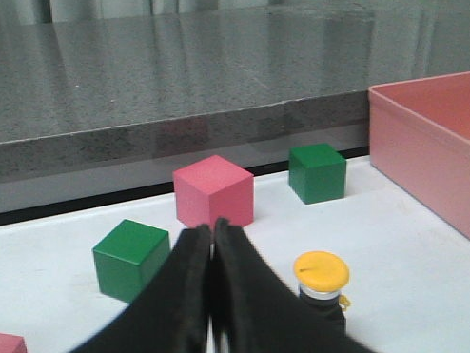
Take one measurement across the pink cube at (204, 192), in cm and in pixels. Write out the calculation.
Physical size ~ 8.1 cm
Edges: (175, 194), (252, 189)
Size in pixels = sqrt((252 - 175)**2 + (194 - 189)**2) = 77 px
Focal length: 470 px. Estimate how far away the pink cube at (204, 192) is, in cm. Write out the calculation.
Distance = focal length * physical size / size in pixels = 470 * 8.1 / 77 = 49.4 cm
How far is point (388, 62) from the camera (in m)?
0.672
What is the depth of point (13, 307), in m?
0.404
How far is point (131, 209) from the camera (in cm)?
52.7
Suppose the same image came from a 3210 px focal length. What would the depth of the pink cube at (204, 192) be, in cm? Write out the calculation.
Distance = focal length * physical size / size in pixels = 3210 * 8.1 / 77 = 337.7 cm
